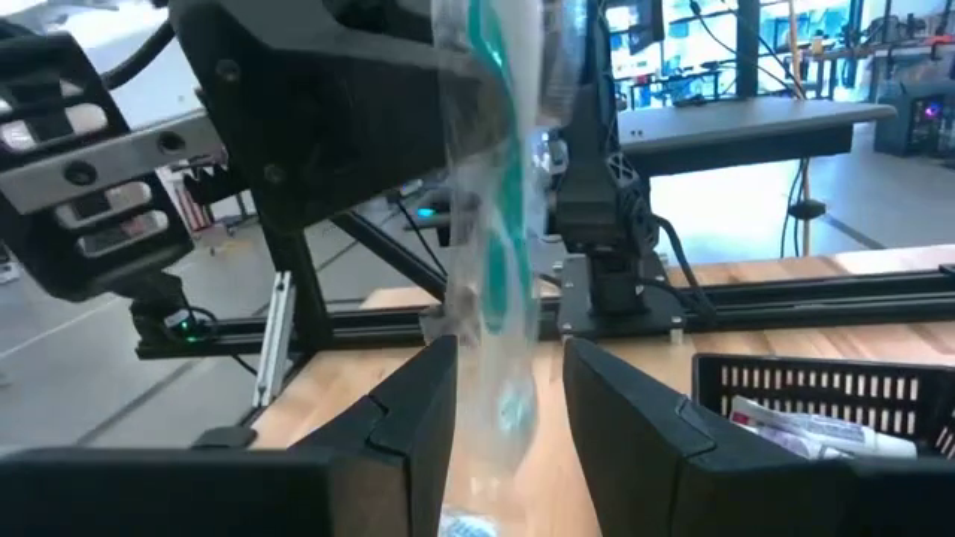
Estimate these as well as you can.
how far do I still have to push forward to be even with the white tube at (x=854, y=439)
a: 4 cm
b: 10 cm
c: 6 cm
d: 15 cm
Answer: d
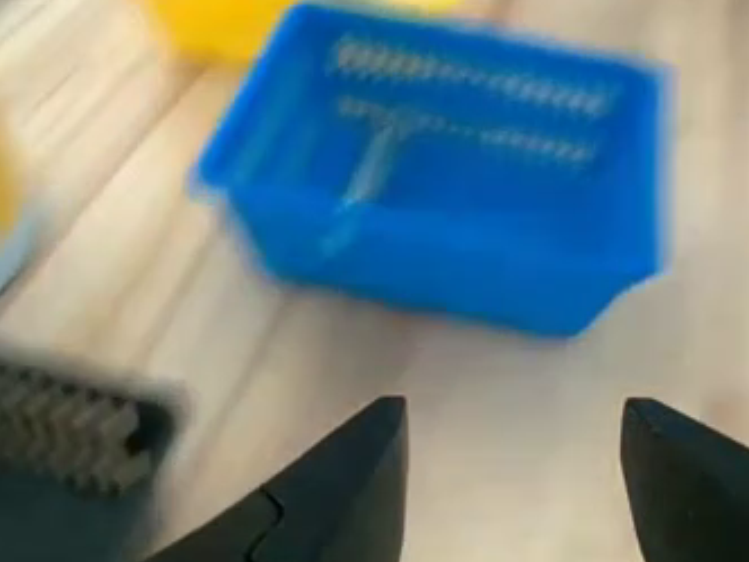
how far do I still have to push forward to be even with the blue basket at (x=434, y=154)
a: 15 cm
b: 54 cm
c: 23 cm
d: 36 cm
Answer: c
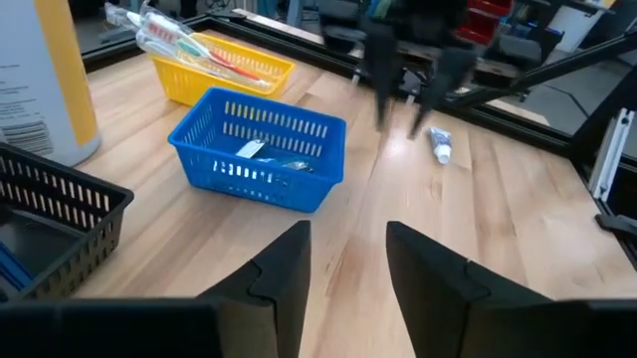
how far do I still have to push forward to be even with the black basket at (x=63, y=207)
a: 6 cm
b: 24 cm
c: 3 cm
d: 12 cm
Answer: d
